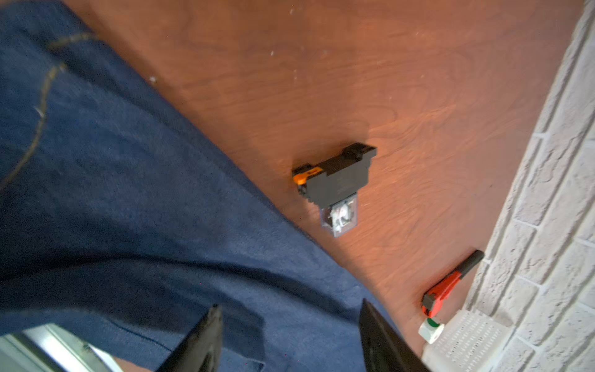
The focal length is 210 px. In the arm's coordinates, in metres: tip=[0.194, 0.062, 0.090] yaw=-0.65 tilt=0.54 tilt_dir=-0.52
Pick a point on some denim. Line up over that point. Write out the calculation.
Denim: pixel (129, 209)
Where the gripper would land: (241, 237)
Offset right in the image ≈ -0.056 m
Offset up in the image ≈ 0.034 m
Image right, in the arm's axes = (cos(yaw), sin(yaw)) = (cos(-0.65), sin(-0.65)) = (0.796, -0.605)
Image up, in the arm's axes = (-sin(yaw), cos(yaw)) = (0.605, 0.796)
Move = offset right · image right + offset up · image up = -0.056 · (0.796, -0.605) + 0.034 · (0.605, 0.796) = (-0.024, 0.061) m
New position = tip + move = (0.194, 0.062) + (-0.024, 0.061) = (0.170, 0.123) m
Distance to move = √((-0.024)² + 0.061²) = 0.066 m
Already lined up (within 0.02 m)? 0.066 ≥ 0.02, so no
